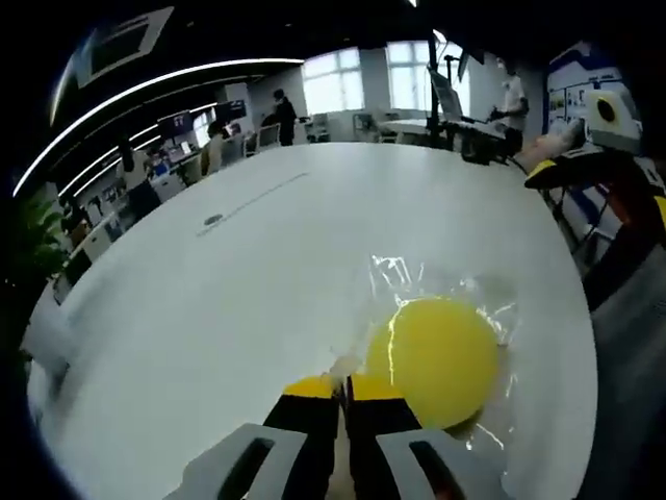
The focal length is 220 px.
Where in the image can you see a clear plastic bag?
[490, 303]

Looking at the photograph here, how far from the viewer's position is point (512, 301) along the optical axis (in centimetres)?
16.3

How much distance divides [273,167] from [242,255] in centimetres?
46.8

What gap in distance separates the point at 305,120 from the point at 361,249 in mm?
4309

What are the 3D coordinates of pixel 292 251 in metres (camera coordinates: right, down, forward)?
(-0.059, -0.021, 0.251)

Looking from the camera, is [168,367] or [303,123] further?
[303,123]

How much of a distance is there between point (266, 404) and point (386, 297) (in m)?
0.129

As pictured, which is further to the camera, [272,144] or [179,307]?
[272,144]

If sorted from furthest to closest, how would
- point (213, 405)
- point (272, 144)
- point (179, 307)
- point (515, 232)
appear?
point (272, 144) → point (515, 232) → point (179, 307) → point (213, 405)

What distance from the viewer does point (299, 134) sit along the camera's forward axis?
11.029 ft

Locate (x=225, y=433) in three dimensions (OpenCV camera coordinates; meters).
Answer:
(-0.082, 0.113, 0.104)

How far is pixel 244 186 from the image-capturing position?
48.9 cm

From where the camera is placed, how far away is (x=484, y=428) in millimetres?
92

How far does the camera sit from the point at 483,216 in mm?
278

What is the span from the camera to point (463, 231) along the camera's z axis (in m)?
0.251

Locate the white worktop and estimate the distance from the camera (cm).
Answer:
(259,291), 20.7 cm

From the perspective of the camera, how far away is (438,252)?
0.738 feet

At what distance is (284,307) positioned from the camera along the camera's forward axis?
0.190 m

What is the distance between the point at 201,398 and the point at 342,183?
0.401 m
